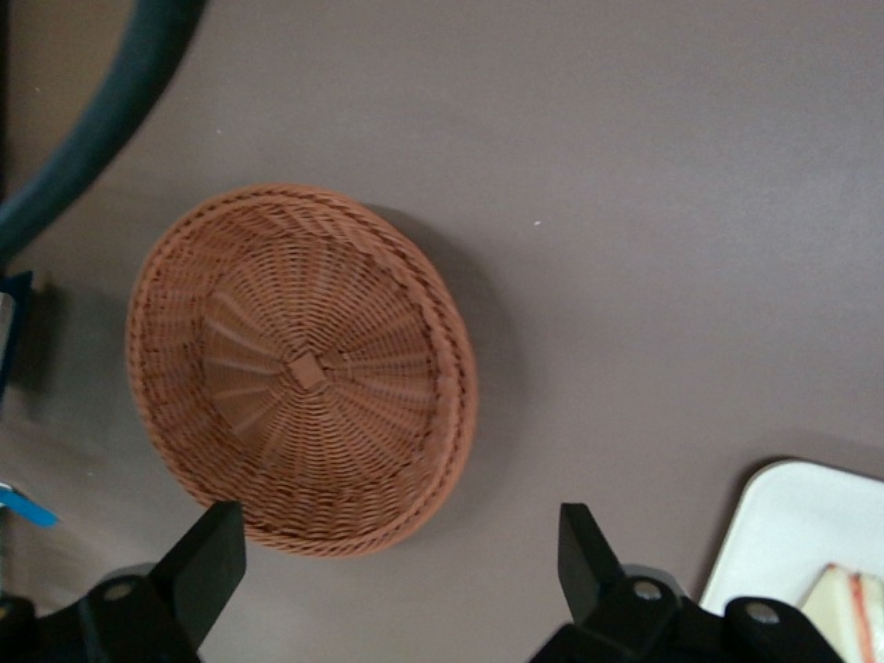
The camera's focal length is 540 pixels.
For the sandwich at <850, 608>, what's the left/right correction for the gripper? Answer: 11.9 inches to the right
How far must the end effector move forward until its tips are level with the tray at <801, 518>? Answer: roughly 7.7 inches
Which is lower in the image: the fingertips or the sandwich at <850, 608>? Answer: the sandwich at <850, 608>
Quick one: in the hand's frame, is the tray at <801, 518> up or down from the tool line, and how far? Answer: 4.3 inches down
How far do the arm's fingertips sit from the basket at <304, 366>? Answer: roughly 11.6 inches
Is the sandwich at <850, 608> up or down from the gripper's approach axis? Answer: down
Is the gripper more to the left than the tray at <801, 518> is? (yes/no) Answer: yes
